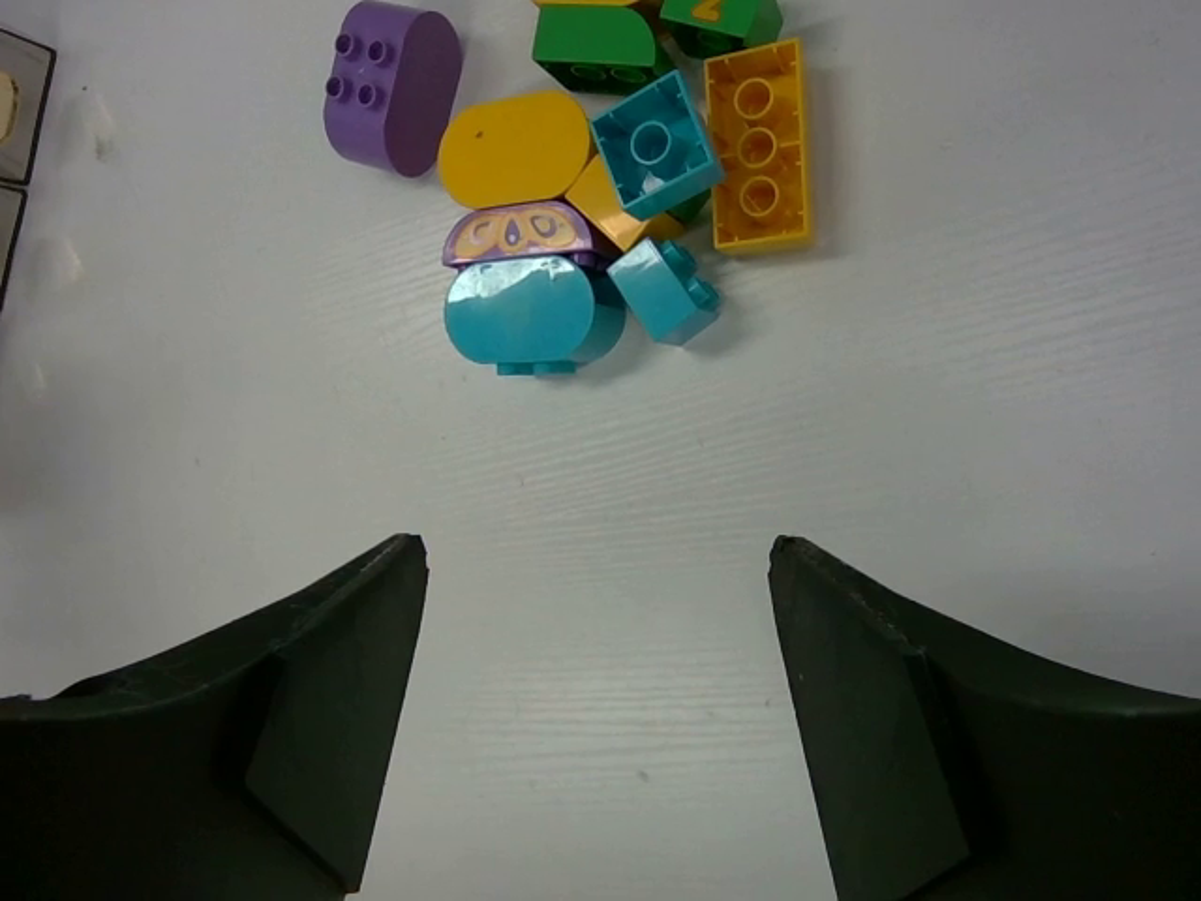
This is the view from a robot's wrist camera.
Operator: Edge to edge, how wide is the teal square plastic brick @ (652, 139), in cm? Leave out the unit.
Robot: 3.0
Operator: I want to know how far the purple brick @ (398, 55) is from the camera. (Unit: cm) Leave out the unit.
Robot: 27.2
